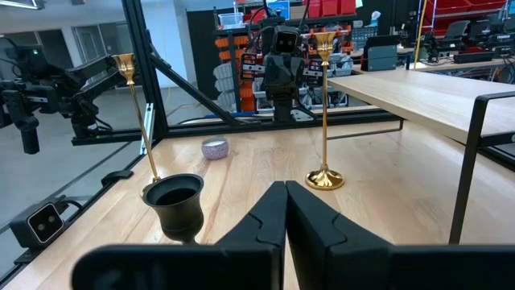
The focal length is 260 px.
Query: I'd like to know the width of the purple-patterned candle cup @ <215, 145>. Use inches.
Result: 2.3
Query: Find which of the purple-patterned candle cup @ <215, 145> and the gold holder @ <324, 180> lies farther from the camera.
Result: purple-patterned candle cup
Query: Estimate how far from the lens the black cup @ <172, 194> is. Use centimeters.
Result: 14.6
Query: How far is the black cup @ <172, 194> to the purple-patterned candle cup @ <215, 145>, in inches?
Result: 17.3
